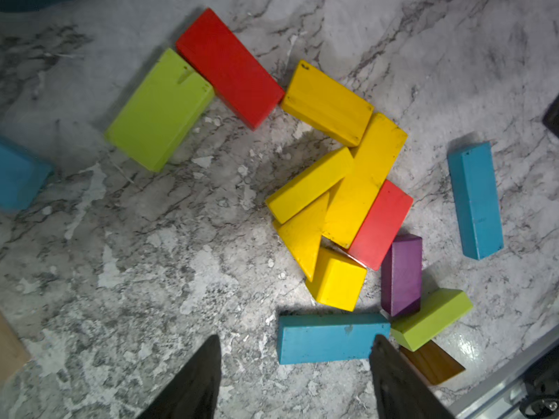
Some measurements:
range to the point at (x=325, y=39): 0.159 m
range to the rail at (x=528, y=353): 0.228 m
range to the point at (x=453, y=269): 0.200 m
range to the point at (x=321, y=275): 0.151 m
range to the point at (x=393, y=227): 0.168 m
